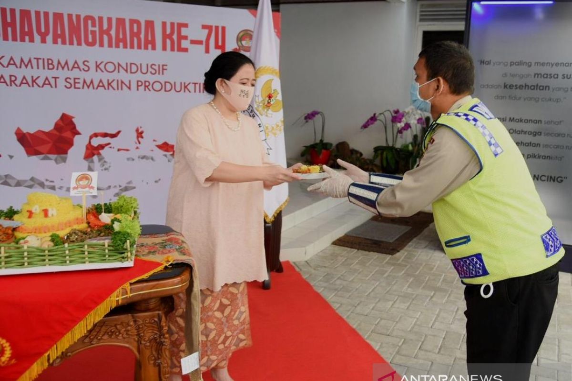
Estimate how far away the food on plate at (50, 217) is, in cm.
171.5
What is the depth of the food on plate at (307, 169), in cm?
249.6
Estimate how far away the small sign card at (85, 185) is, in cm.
175.3
